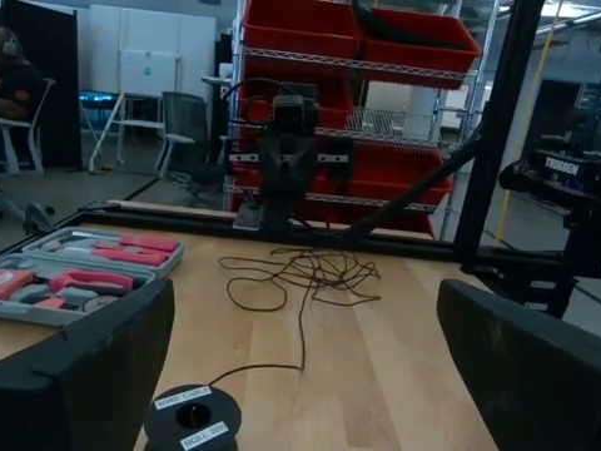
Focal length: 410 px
TCP lateral offset to the puck at pixel x=190, y=417 ... 2.8 inches left.
end effector to the puck at pixel x=190, y=417 axial ... 5.1 inches.
fingers-to-puck at pixel x=190, y=417 vertical offset, gripper frame ... 6.7 inches down.
